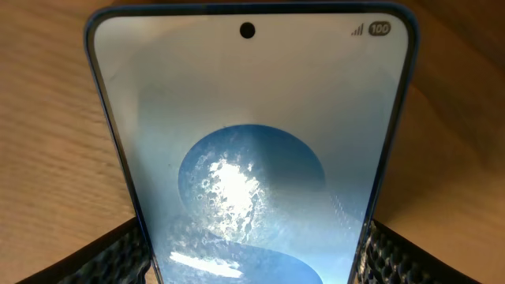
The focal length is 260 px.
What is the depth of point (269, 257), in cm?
9.6
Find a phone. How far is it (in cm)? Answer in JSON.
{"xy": [251, 90], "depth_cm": 6.8}
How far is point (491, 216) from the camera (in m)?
0.091
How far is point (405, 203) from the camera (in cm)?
8.9
